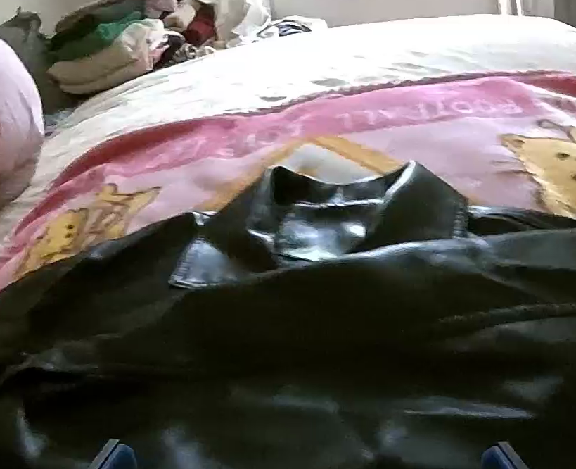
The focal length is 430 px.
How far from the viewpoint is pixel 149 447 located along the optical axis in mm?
193

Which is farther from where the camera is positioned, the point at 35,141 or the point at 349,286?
the point at 35,141

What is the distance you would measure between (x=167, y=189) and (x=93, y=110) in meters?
1.171

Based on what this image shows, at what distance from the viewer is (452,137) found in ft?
1.393

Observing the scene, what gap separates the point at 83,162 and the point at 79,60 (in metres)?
1.440

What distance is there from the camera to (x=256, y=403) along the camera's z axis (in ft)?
0.651

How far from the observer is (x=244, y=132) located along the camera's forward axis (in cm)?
60.7

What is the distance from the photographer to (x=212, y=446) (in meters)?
0.185

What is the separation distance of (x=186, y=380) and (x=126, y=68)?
6.309 ft

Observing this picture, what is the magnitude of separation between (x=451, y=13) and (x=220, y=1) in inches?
53.60

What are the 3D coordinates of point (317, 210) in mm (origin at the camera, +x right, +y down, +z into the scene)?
(24, -20, 354)

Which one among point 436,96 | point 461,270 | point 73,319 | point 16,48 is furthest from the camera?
point 16,48

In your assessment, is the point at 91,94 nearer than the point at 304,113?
No

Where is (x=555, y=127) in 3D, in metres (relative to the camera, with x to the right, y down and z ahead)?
(0.288, -0.133, 0.403)

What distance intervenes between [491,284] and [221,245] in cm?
19.6

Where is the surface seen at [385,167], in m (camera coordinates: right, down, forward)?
(0.091, -0.066, 0.406)

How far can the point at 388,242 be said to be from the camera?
0.260 metres

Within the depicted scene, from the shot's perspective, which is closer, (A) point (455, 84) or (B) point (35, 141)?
(A) point (455, 84)

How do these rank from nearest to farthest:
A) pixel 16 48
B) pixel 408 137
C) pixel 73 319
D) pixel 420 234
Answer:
pixel 420 234, pixel 73 319, pixel 408 137, pixel 16 48

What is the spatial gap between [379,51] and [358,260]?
2.830 ft

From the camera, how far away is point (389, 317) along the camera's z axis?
193mm

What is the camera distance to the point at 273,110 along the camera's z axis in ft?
2.169

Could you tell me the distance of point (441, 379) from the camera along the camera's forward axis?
165 millimetres
